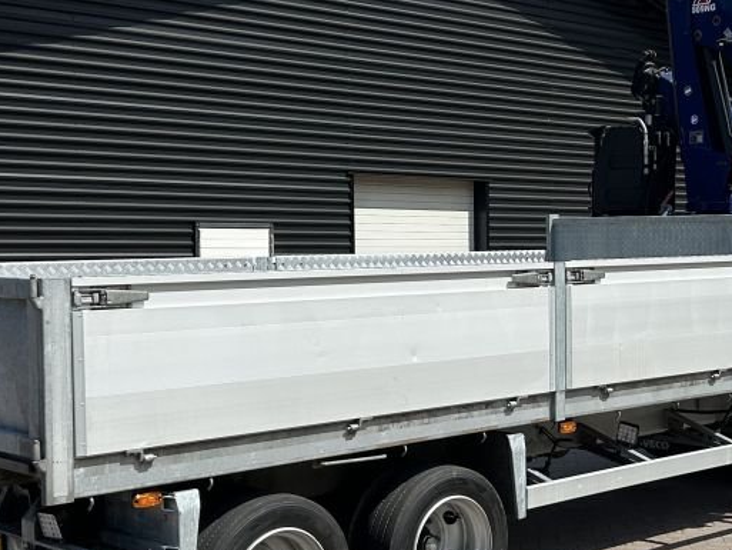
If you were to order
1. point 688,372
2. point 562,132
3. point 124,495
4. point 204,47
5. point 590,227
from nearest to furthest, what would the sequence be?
point 124,495 → point 688,372 → point 590,227 → point 204,47 → point 562,132

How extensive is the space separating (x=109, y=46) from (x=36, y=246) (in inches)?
100

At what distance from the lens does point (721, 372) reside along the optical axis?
7.41 m

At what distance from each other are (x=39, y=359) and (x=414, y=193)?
1463 centimetres

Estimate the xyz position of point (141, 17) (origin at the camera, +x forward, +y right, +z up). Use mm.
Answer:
(16698, -2697, 3133)

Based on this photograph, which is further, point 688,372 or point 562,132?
point 562,132

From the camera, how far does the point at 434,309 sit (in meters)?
5.89

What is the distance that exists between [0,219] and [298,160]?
13.0 ft

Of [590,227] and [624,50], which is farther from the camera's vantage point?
[624,50]

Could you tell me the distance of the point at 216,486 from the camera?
5.54 meters

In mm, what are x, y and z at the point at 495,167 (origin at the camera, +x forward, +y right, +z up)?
(19796, 1953, 1601)

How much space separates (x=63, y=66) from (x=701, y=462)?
1094 centimetres

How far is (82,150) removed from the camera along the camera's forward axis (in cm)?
1642

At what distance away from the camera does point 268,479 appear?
18.6 feet

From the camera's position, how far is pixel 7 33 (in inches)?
622

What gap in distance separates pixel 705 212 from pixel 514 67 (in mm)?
10144

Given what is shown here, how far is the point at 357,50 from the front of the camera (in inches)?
723

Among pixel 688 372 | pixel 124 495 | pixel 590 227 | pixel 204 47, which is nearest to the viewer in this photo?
pixel 124 495

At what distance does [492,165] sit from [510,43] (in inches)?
72.9

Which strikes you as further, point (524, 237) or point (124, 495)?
point (524, 237)

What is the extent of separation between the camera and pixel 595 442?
7.12 meters

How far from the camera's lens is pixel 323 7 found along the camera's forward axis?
59.4 feet

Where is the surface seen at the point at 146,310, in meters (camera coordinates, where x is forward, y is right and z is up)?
(4.96, -0.79, -0.13)
